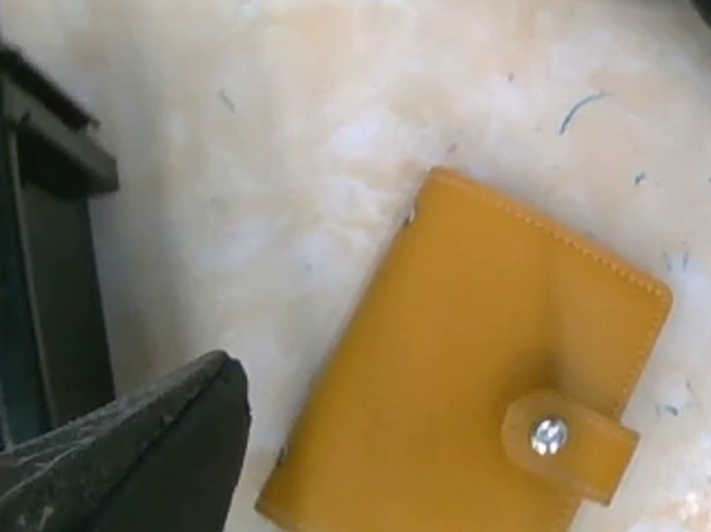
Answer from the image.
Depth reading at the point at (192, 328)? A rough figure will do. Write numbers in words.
Twenty-eight centimetres

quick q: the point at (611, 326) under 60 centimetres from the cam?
Yes

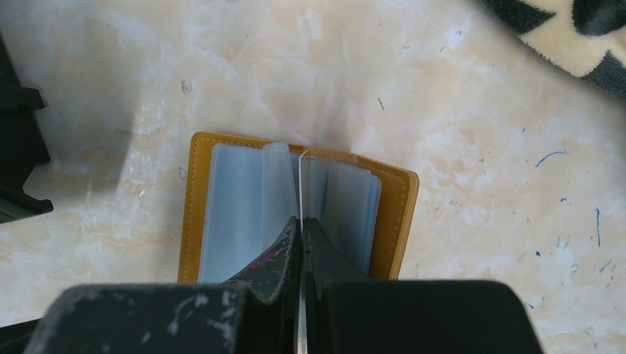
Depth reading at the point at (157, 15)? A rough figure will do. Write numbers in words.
Sixteen centimetres

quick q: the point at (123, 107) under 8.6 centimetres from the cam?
No

